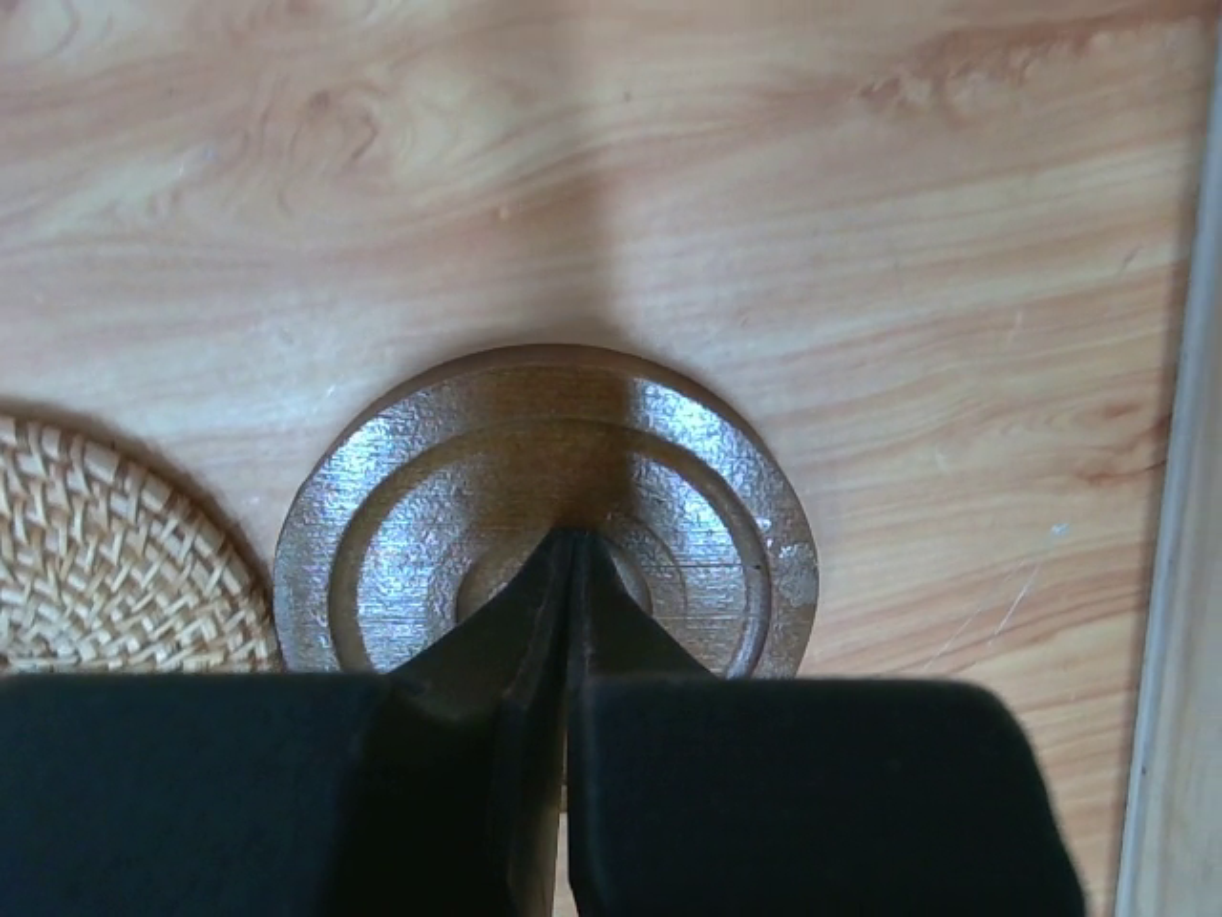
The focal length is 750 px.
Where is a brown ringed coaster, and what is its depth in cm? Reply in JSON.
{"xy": [510, 444], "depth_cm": 14.0}
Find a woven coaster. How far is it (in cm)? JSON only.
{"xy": [121, 577], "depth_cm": 14.8}
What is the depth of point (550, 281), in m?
0.13
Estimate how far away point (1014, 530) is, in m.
0.16
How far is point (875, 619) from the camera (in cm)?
17.0
